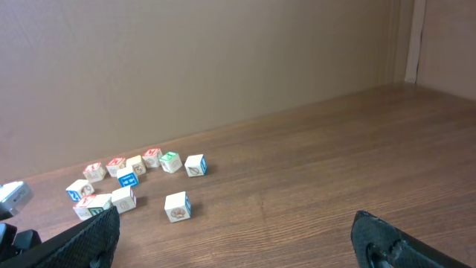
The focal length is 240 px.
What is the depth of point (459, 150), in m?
0.37
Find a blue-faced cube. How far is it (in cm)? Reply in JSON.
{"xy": [79, 189], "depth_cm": 45.4}
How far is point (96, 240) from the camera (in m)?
0.08
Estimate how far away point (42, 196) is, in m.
0.51
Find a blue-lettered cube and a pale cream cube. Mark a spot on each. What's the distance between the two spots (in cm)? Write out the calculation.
Blue-lettered cube: at (195, 163), depth ~ 44.4 cm
Pale cream cube: at (124, 200), depth ~ 39.6 cm
Gap across the image ~ 12.4 cm
Depth gap = 44.4 - 39.6 = 4.8 cm
Total distance = sqrt(gap across the image**2 + depth gap**2) = sqrt(12.4**2 + 4.8**2) = 13.3 cm
